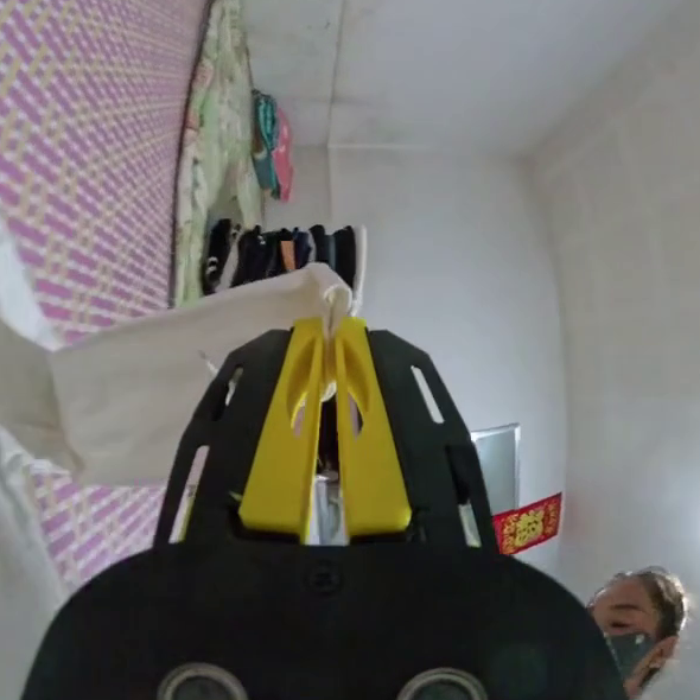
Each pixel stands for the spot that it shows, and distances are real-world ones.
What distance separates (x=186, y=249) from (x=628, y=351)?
2911 millimetres

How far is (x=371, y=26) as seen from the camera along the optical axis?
1.300 metres

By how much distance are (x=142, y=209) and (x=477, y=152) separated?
3024 millimetres

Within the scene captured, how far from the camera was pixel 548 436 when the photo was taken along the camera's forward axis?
2.825 meters

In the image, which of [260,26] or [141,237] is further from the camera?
[260,26]

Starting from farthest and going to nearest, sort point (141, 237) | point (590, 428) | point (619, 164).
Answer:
point (590, 428) > point (619, 164) > point (141, 237)

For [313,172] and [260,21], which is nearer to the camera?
[260,21]

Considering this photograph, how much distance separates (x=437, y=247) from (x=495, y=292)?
649 millimetres

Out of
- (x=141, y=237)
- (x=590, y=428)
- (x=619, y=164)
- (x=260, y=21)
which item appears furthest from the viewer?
(x=590, y=428)

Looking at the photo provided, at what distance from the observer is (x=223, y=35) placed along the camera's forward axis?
2.962 ft

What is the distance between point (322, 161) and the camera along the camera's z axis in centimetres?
248.6

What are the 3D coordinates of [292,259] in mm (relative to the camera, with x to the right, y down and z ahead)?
(-191, -297, 1064)

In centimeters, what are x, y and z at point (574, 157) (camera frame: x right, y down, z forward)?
(191.7, -156.8, 212.6)

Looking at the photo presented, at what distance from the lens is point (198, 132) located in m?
0.829

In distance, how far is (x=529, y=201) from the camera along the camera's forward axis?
273.0 cm

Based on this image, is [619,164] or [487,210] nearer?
[619,164]

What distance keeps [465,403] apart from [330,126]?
250.1 cm

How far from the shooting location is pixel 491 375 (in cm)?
273.4

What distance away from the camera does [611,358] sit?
88.74 inches

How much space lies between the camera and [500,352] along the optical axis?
107.53 inches

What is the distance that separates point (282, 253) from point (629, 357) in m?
2.630

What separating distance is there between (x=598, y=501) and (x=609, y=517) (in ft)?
0.647

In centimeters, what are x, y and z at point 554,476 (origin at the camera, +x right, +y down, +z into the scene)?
(203.0, 129.6, 286.4)
